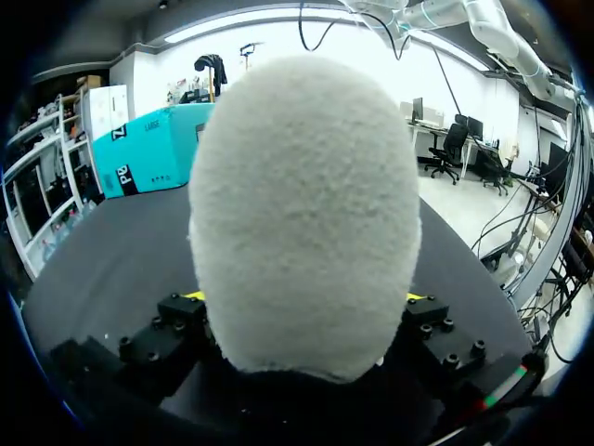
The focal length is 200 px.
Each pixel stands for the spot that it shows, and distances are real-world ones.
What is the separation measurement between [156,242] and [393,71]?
3.78m

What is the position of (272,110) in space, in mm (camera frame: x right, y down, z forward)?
(-7, -24, 39)

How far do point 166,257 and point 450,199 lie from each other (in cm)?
270.0

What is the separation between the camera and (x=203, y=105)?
0.37 m

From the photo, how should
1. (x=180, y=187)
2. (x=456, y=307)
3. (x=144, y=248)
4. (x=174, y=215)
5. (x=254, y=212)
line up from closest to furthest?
(x=254, y=212)
(x=456, y=307)
(x=144, y=248)
(x=174, y=215)
(x=180, y=187)

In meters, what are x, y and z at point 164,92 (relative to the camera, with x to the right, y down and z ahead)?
(-2.496, -2.296, 2.342)

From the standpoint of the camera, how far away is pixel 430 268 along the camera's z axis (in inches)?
5.53

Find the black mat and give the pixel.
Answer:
[103, 261]

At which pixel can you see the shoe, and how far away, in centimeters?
(306,205), 4.2 centimeters

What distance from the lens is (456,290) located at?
0.12m

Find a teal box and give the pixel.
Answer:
[153, 150]

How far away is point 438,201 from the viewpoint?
188.6 cm

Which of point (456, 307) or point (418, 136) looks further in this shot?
point (418, 136)

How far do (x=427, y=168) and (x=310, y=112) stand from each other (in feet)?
11.61

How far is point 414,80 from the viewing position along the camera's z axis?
2.40 metres

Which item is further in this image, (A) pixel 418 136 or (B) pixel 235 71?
(A) pixel 418 136

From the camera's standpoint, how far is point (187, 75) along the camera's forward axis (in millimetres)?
2266

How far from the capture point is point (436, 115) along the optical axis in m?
2.65

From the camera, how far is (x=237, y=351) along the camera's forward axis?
50 mm

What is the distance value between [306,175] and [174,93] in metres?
3.96
